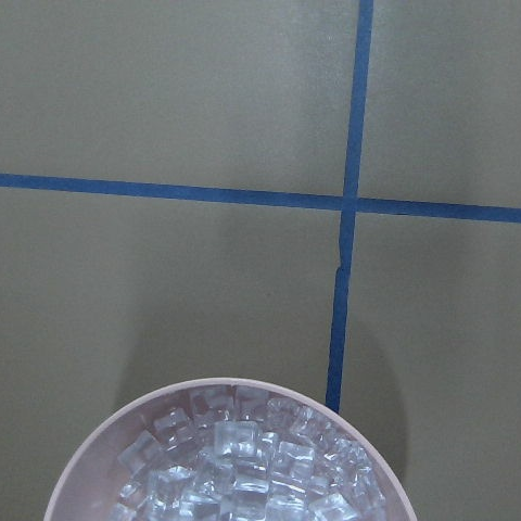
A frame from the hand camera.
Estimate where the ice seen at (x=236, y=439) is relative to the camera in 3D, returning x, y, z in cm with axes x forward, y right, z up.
28.4, -2.2, -10.2
